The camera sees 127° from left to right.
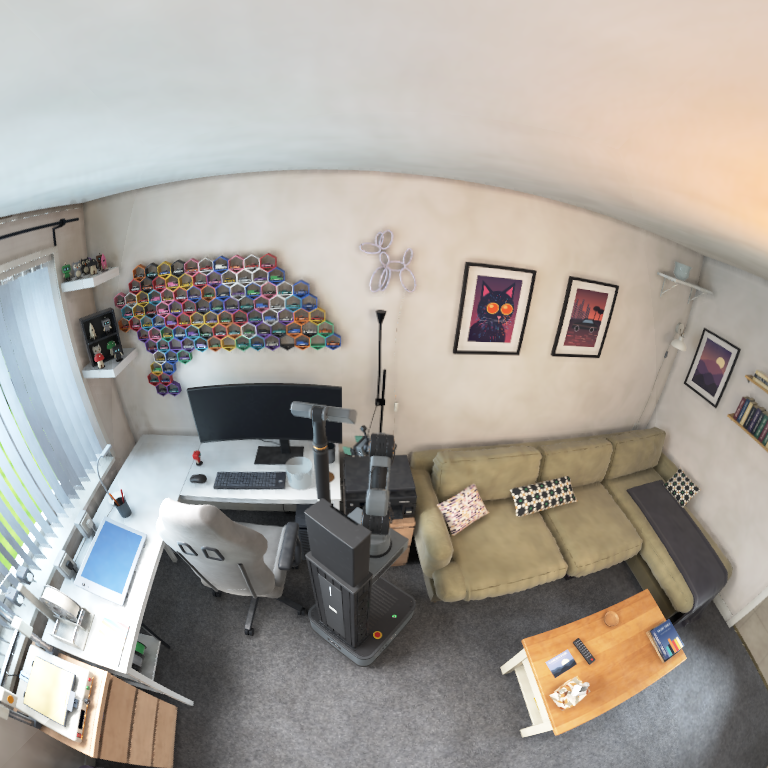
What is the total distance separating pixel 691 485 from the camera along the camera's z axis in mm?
2003

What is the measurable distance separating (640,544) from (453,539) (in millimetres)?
1424

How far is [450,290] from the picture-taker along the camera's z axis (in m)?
1.89

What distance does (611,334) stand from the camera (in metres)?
2.17

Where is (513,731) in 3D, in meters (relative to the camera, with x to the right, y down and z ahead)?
(0.720, 1.931, 1.131)

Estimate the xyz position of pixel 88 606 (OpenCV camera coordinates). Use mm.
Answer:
(-1346, 1014, 931)

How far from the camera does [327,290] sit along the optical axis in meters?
1.80

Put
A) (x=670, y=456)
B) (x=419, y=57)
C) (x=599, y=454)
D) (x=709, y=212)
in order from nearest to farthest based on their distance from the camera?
1. (x=419, y=57)
2. (x=709, y=212)
3. (x=599, y=454)
4. (x=670, y=456)

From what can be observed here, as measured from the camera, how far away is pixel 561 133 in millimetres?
449

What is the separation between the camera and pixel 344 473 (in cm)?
203.1

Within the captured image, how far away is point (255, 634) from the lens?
5.388 ft

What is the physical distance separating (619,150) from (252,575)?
187.2cm

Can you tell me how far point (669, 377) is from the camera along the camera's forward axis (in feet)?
8.08

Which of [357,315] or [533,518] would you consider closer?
[357,315]

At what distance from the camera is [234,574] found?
1.28 meters

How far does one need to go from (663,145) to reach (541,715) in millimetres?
2158

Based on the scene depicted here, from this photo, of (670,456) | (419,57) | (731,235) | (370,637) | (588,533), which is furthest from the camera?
(670,456)

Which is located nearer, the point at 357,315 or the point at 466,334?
the point at 357,315

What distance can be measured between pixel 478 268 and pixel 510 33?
1.73m

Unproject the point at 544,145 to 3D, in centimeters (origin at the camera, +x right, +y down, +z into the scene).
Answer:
(34.3, -50.9, 56.3)

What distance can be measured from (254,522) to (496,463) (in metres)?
1.85

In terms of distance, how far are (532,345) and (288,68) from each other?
2.14 meters

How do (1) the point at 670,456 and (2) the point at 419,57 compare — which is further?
(1) the point at 670,456
